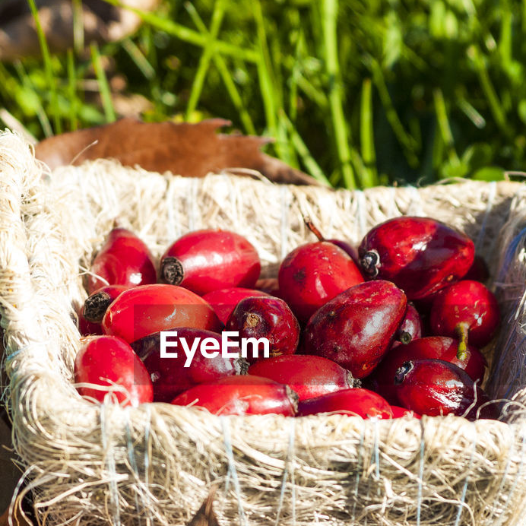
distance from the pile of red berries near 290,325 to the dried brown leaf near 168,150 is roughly 8.7 centimeters
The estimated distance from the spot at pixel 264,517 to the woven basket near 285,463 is 1.4 centimeters.
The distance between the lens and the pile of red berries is 25.5 centimeters.
